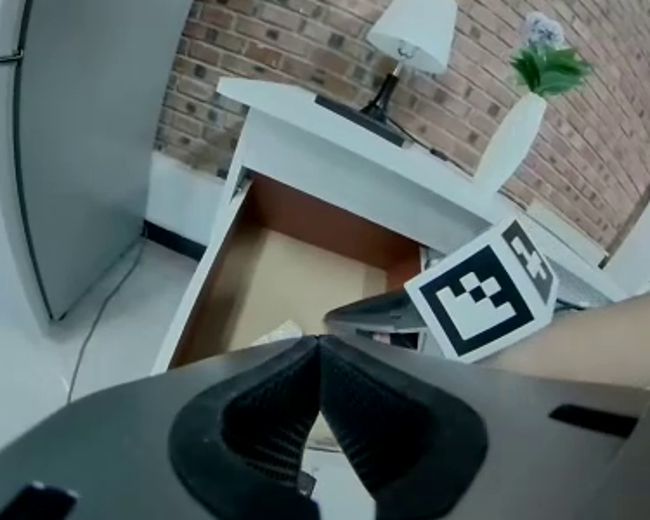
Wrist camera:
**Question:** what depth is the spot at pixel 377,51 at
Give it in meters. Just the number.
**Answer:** 0.604

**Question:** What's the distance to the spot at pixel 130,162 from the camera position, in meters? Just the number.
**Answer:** 0.616

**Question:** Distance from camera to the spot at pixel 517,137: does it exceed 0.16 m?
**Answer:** yes

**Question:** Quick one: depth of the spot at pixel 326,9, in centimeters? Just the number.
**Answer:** 53.1

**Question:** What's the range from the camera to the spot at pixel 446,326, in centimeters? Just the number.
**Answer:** 15.5

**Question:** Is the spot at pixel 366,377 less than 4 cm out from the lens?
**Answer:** no

